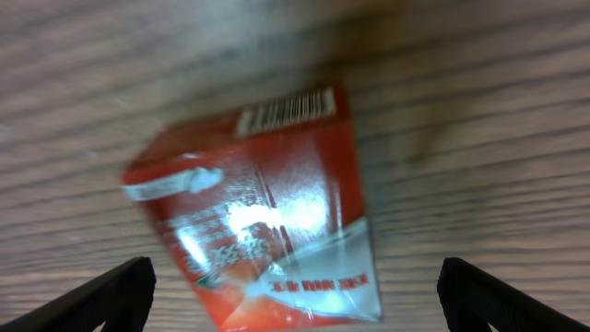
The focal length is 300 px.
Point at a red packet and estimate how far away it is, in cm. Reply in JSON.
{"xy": [242, 183], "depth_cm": 8.8}
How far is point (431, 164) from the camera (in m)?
0.115
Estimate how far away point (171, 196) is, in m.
0.092
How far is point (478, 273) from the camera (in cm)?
7.7
